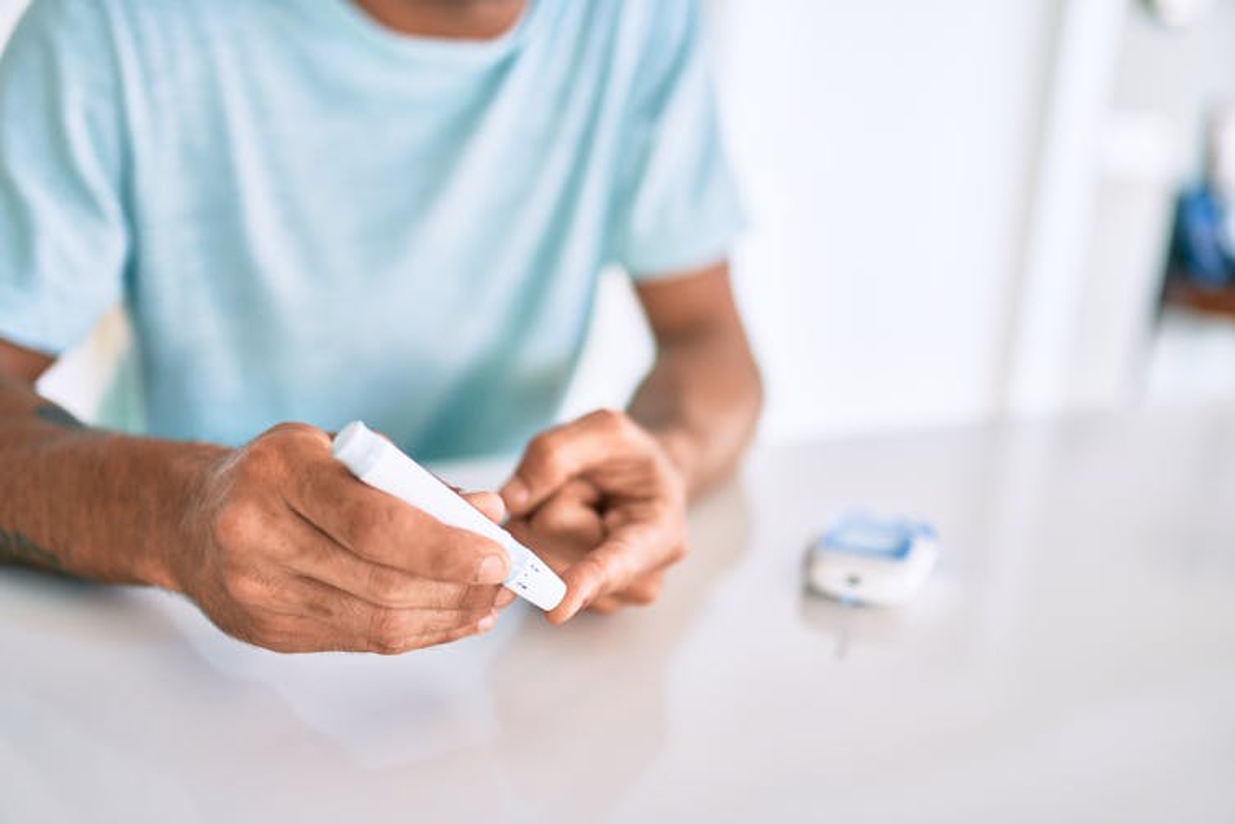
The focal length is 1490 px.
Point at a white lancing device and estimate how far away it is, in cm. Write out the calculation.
Position in the image: (443, 507)
Opposite edges: (341, 431), (564, 597)
Span in the image = √((564 - 341)² + (597 - 431)²) = 278 px
Actual span ≈ 9.3 cm
Depth = focal length · actual span / span in the image = 1490 · 9.3 / 278 = 49.8 cm
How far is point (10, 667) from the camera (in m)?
0.562
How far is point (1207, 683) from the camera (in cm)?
59.6
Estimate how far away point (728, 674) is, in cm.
58.5
